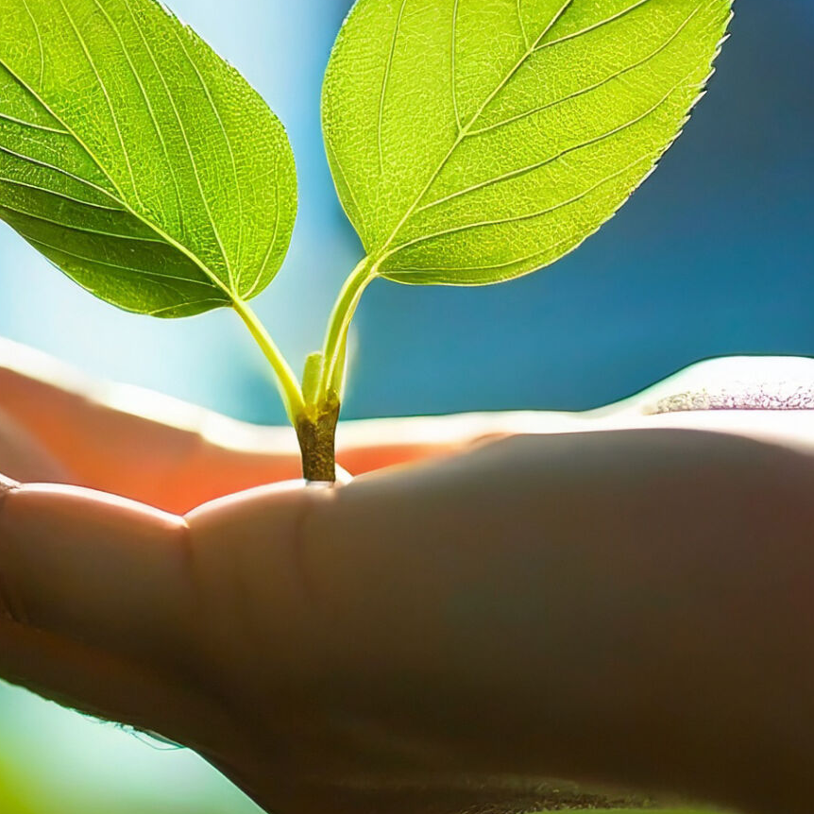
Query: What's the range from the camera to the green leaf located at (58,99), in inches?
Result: 7.3 inches
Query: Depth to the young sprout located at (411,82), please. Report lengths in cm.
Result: 18.6 centimetres
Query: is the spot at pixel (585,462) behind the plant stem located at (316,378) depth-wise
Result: No
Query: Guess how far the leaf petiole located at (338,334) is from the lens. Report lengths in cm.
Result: 20.0 centimetres
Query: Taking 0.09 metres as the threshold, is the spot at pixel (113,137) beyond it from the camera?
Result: Yes
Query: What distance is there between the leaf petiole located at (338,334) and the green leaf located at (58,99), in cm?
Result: 4.7 centimetres
